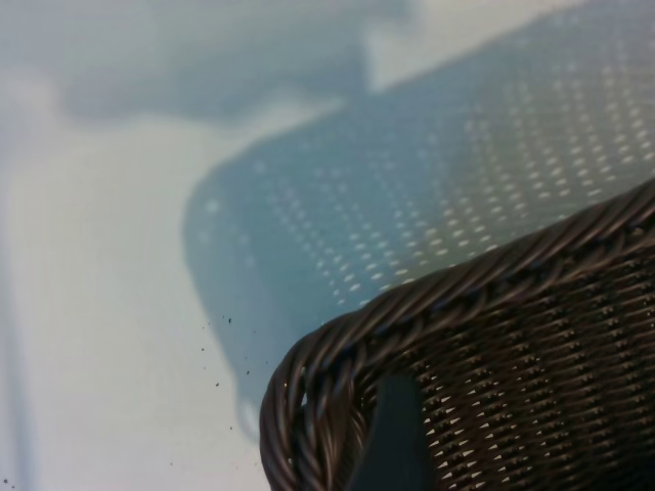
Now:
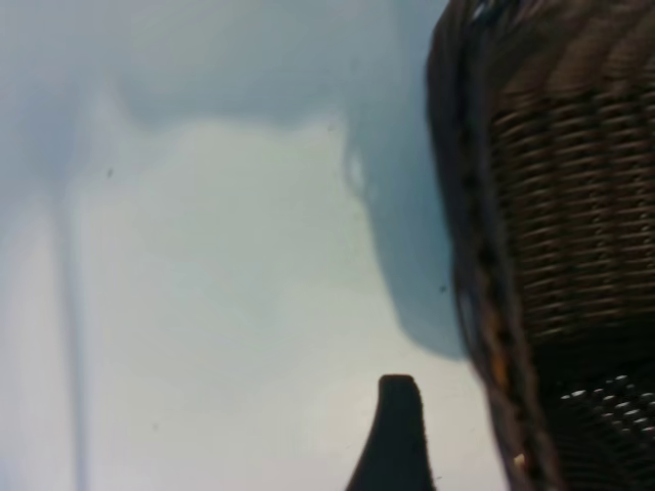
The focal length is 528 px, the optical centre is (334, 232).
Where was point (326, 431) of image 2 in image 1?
out of view
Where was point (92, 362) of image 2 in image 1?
out of view
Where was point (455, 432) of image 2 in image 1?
out of view
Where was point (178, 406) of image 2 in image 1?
out of view
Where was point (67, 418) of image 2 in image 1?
out of view
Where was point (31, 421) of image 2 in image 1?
out of view
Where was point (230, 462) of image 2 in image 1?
out of view
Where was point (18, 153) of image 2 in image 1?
out of view
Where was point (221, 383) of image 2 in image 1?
out of view
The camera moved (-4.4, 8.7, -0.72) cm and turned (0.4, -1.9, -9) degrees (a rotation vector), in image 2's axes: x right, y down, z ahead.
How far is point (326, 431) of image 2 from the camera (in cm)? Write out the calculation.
In image 1: out of view, so can't triangulate
Estimated depth ~ 31.5 cm
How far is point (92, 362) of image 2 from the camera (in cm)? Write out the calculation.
In image 1: out of view, so can't triangulate
Estimated depth ~ 29.3 cm
